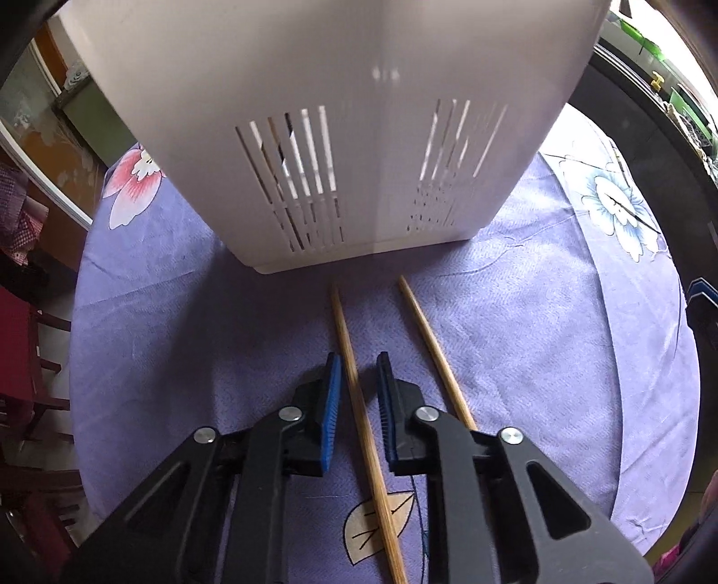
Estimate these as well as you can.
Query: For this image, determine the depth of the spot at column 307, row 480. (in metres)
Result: 0.111 metres.
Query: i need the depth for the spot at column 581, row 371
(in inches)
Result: 4.8 inches.
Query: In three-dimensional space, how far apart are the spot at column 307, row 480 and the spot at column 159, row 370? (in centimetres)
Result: 10.5 centimetres.
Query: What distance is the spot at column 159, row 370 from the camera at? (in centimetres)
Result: 12.9 centimetres.
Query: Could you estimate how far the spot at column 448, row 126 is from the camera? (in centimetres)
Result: 6.6 centimetres.
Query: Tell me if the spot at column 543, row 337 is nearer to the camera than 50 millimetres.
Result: No.
